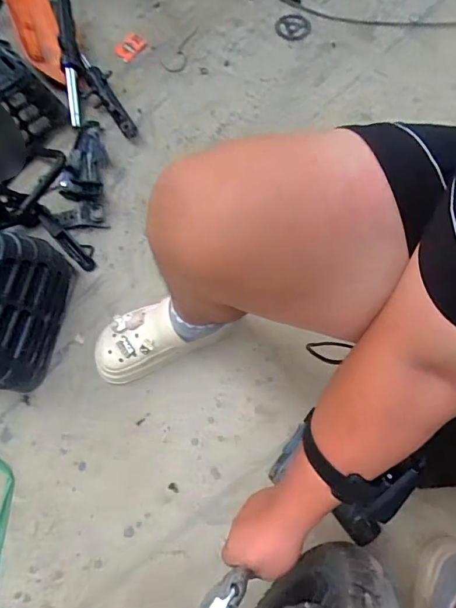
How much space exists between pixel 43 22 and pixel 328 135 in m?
1.02

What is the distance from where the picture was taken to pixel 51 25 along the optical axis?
1.01 meters

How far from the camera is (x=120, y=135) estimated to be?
93.5cm

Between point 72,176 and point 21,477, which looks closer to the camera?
point 21,477

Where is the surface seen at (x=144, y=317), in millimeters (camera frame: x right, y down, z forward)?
(-146, 23, 751)

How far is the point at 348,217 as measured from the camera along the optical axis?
0.31m

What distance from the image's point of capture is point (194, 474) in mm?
748

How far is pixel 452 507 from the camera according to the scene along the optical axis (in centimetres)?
72.0

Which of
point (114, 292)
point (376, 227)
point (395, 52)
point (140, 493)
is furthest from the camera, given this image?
point (395, 52)

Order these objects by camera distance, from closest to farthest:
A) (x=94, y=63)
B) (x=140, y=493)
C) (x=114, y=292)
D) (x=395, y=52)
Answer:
(x=140, y=493), (x=114, y=292), (x=94, y=63), (x=395, y=52)

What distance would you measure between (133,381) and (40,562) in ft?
1.07

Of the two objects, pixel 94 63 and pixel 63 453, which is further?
pixel 94 63

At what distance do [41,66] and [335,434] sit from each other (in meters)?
1.13

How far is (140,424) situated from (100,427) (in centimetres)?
7.4

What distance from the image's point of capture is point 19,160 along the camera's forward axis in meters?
0.97

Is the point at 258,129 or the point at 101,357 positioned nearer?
the point at 101,357

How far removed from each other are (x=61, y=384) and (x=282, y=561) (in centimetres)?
51.8

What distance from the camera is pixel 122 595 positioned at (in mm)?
695

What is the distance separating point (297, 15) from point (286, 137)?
101.8cm

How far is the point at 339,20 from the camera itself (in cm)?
112.9

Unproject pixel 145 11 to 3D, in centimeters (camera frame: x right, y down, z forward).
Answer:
(-21.0, -74.4, 108.7)

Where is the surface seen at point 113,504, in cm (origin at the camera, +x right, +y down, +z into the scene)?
(-19.7, 34.4, 73.4)

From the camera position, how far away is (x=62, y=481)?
2.445 ft
